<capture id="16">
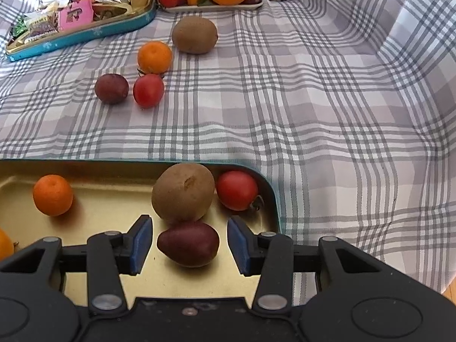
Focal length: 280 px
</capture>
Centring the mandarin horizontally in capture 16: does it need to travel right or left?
Right.
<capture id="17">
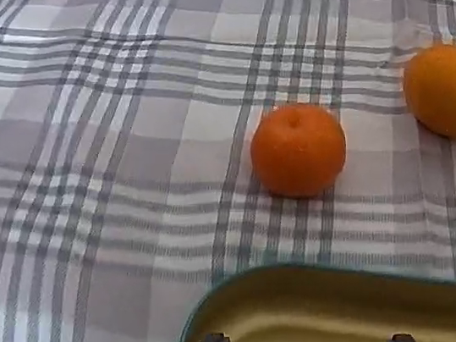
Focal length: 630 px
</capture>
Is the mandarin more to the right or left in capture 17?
Right.
